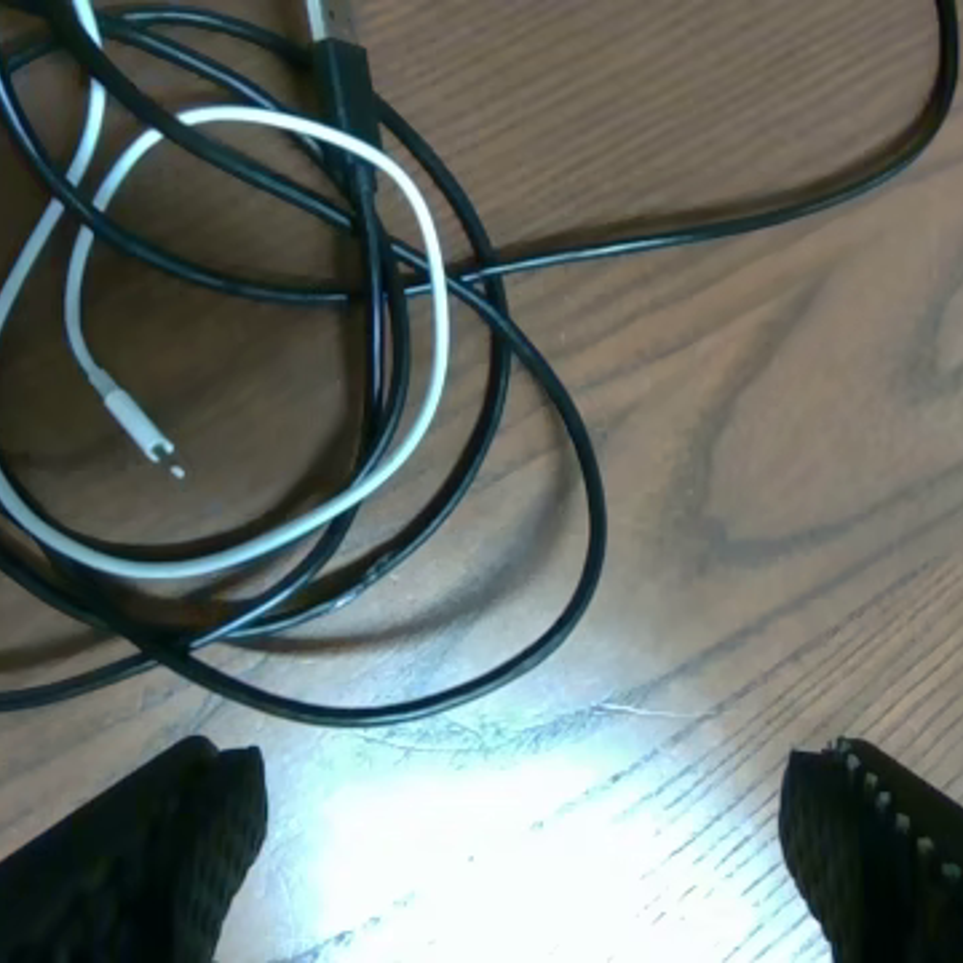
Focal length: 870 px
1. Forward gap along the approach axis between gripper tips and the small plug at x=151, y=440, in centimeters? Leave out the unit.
12.1
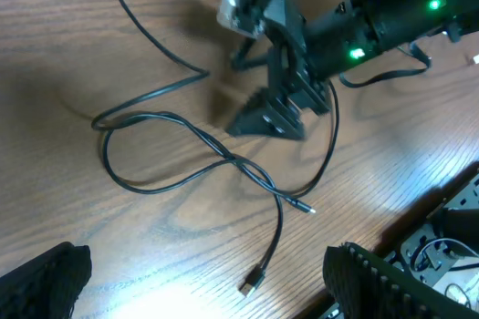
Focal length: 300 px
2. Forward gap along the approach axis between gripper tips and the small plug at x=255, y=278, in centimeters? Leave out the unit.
16.6
